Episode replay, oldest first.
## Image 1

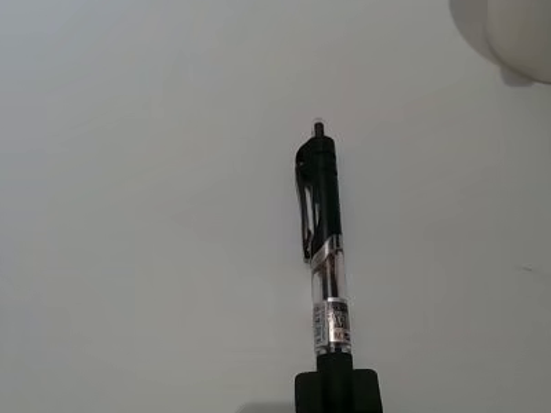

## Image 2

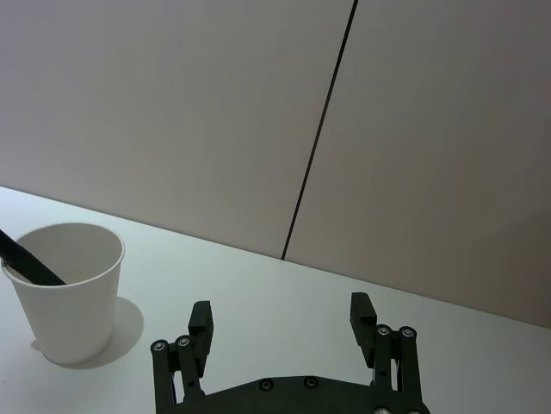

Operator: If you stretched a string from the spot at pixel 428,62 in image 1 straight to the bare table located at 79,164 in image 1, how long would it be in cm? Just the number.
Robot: 14.0
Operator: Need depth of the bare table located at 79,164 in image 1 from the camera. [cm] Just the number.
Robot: 19.3
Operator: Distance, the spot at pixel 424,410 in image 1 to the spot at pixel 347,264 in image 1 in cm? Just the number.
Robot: 5.2
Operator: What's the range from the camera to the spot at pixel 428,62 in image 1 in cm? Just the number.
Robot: 21.8
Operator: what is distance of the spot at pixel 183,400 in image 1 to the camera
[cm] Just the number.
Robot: 16.4
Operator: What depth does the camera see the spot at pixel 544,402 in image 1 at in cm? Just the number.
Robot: 16.7
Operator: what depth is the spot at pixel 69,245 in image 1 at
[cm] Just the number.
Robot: 18.1
